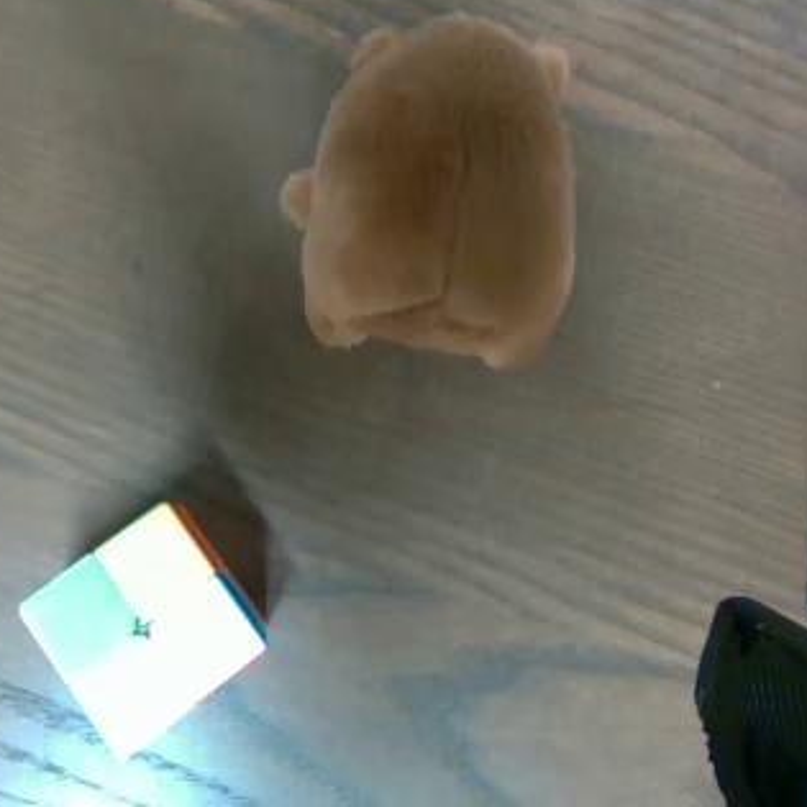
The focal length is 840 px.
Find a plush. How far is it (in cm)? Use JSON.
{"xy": [429, 203], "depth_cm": 23.0}
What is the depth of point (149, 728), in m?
0.219
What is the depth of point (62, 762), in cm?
26.5
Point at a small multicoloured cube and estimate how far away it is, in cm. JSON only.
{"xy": [144, 623], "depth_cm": 22.5}
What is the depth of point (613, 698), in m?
0.275
